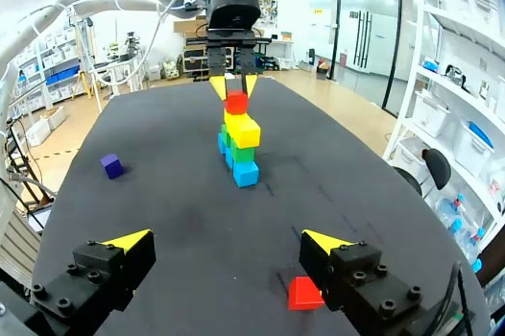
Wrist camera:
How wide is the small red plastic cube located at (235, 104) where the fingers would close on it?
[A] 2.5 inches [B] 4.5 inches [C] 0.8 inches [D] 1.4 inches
D
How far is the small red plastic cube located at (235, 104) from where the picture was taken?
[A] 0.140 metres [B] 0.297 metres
B
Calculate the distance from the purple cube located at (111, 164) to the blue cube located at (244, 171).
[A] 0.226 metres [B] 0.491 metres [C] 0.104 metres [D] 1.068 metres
A
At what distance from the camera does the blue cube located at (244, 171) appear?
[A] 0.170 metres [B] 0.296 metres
B
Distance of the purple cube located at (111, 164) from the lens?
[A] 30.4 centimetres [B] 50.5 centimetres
A
